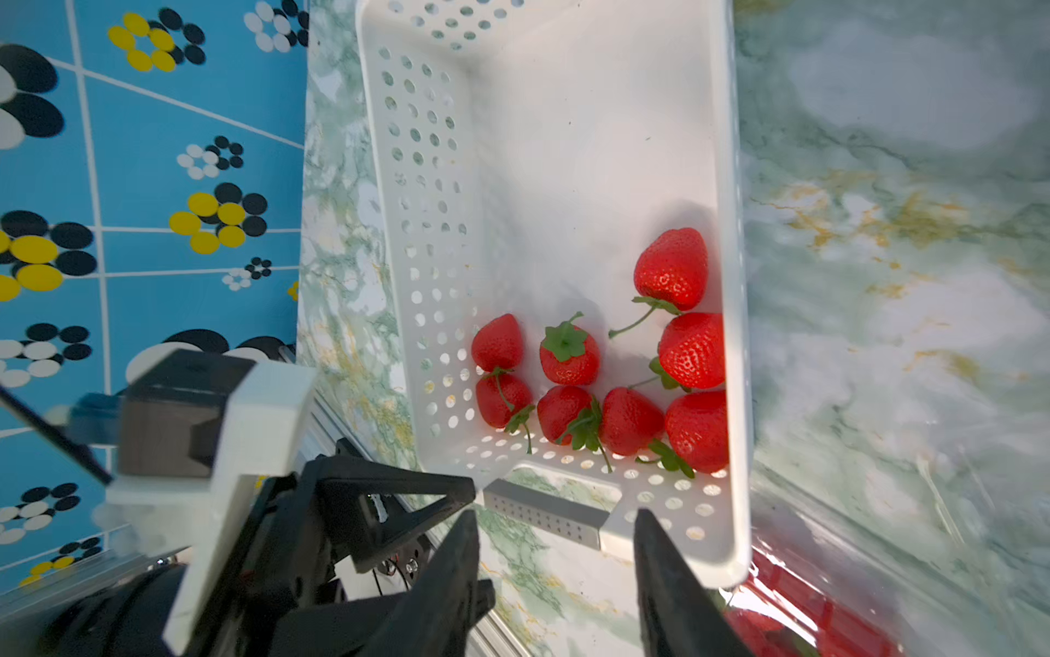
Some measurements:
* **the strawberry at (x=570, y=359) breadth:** 4 centimeters
